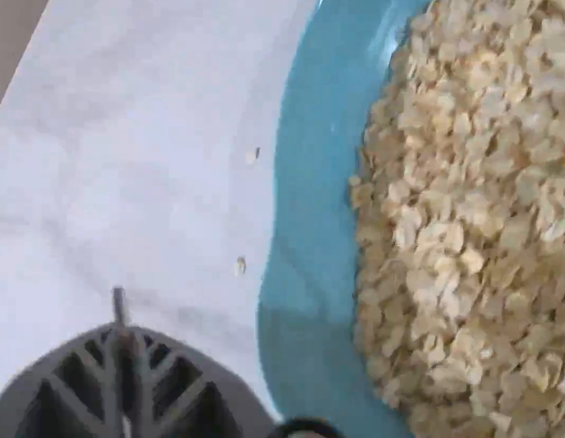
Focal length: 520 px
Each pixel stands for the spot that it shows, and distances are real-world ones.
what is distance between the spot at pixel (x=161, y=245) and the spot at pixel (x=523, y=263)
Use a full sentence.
Taking depth into account, the spot at pixel (x=161, y=245) and the spot at pixel (x=523, y=263) are 21.3 cm apart.
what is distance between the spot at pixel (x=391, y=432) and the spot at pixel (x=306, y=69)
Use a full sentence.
Taking depth into account, the spot at pixel (x=391, y=432) and the spot at pixel (x=306, y=69) are 12.5 cm apart.
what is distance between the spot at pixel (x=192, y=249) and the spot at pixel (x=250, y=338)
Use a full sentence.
Taking depth into account, the spot at pixel (x=192, y=249) and the spot at pixel (x=250, y=338) are 7.0 cm apart.
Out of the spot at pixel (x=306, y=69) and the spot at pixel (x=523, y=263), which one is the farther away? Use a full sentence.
Depth comparison of the spot at pixel (x=306, y=69) and the spot at pixel (x=523, y=263): the farther is the spot at pixel (x=306, y=69).
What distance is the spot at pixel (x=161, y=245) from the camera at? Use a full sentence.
The depth of the spot at pixel (x=161, y=245) is 31.7 cm.
